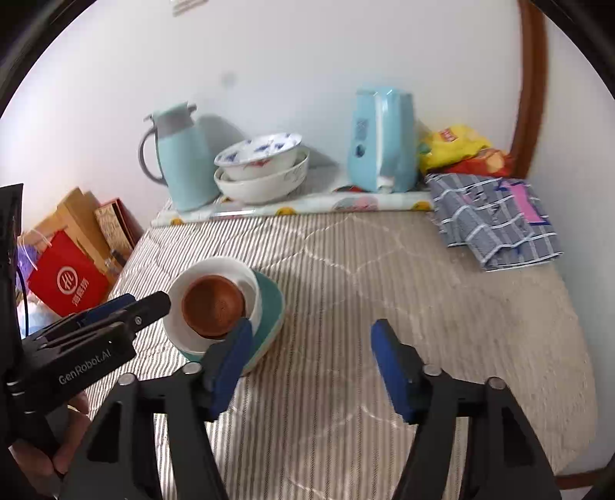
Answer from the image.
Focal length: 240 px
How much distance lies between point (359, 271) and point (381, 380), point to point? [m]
0.155 meters
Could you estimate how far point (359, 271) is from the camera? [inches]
13.1 inches
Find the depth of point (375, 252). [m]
0.352 meters
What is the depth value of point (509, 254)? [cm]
30.1 centimeters
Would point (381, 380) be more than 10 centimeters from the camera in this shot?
yes
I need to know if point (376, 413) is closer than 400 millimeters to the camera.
yes
